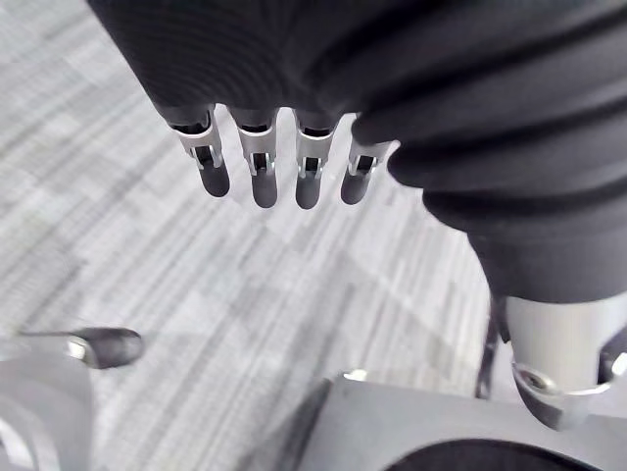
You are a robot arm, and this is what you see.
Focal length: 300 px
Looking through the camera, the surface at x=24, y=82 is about 0.587 m away.
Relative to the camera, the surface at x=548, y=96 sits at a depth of 0.093 m.
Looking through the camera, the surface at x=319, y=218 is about 0.816 m away.
